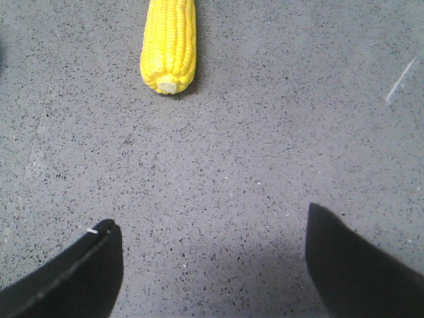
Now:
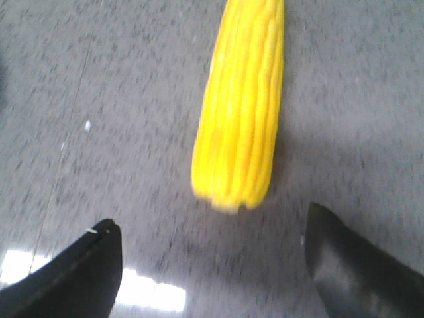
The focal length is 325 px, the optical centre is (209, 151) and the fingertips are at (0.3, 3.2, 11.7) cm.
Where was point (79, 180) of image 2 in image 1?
[63, 101]
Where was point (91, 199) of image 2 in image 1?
[72, 109]
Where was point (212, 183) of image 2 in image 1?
[153, 64]
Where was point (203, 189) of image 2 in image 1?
[148, 73]
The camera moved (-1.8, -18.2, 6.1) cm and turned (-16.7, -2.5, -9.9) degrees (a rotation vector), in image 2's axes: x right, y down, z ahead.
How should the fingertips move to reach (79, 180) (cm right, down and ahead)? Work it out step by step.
Same point in image 1: (63, 101)
Lens distortion: small
Corrected for the turn = (63, 101) rotated by (16.7, 2.5, 9.9) degrees = (86, -28)
Disparity in y = -28 - 180 = -208 px
Pixels from centre = -28 - 151 = -179 px
Depth = (focal length * move down - pixels from centre * move ahead) / disparity = (325 * (-18.2) - (-179) * 6.1) / (-208) = (-5915 - (-1091.9)) / (-208) = -4823.1 / (-208) = 23.2 cm
Right of the camera = (x - centre x) * depth / focal length = (79 - 209) * 23.2 / 325 = -9.3 cm
Down from the camera = (y - centre y) * depth / focal length = (180 - 151) * 23.2 / 325 = 2.1 cm
Offset = (right, down, depth) - fingertips = (-9.3, 2.1, 23.2) - (0.3, 3.2, 11.7) = (-9.6, -1.1, 11.5) cm
Between the fingers? no
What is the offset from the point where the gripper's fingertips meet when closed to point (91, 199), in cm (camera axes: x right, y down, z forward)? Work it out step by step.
Same point in image 1: (72, 109)
Lens distortion: small
Corrected for the turn = (72, 109) rotated by (16.7, 2.5, 9.9) degrees = (95, -17)
Disparity in y = -17 - 199 = -216 px
Pixels from centre = -17 - 151 = -168 px
Depth = (focal length * move down - pixels from centre * move ahead) / disparity = (325 * (-18.2) - (-168) * 6.1) / (-216) = (-5915 - (-1024.8)) / (-216) = -4890.2 / (-216) = 22.6 cm
Right of the camera = (x - centre x) * depth / focal length = (91 - 209) * 22.6 / 325 = -8.2 cm
Down from the camera = (y - centre y) * depth / focal length = (199 - 151) * 22.6 / 325 = 3.3 cm
Offset = (right, down, depth) - fingertips = (-8.2, 3.3, 22.6) - (0.3, 3.2, 11.7) = (-8.5, 0.1, 10.9) cm
Between the fingers? no
